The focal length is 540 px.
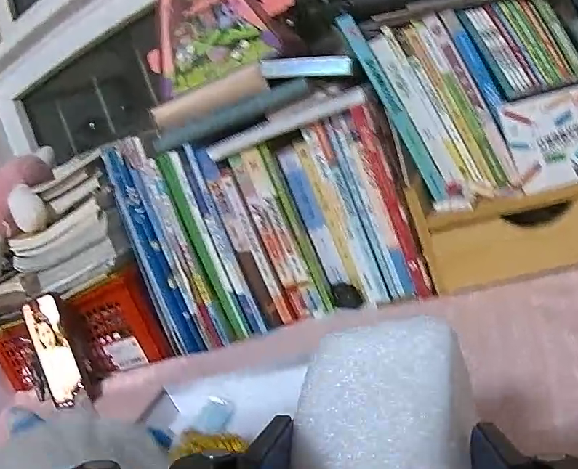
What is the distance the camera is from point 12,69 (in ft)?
3.082

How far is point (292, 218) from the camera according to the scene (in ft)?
2.173

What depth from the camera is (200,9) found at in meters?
0.681

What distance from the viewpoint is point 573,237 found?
501mm

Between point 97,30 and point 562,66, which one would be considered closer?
point 562,66

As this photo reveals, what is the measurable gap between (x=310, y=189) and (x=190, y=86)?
0.220m

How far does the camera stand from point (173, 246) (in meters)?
0.687

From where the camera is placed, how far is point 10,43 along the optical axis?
2.952 feet

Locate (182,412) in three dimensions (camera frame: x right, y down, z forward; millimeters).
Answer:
(-118, 184, 549)

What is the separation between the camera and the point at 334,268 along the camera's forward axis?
2.209ft

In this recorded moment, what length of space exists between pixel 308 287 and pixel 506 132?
309mm

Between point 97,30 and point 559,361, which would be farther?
point 97,30

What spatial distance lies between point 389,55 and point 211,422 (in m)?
0.432

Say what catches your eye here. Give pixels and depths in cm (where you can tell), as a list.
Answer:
- pom-pom [211, 445]
- red crate [113, 317]: 71.7 cm

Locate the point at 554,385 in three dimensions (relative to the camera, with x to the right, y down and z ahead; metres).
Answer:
(0.193, 0.109, 0.352)

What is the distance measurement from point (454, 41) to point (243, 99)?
0.251 metres

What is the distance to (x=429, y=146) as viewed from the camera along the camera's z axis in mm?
596

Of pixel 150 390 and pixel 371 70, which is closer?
pixel 371 70
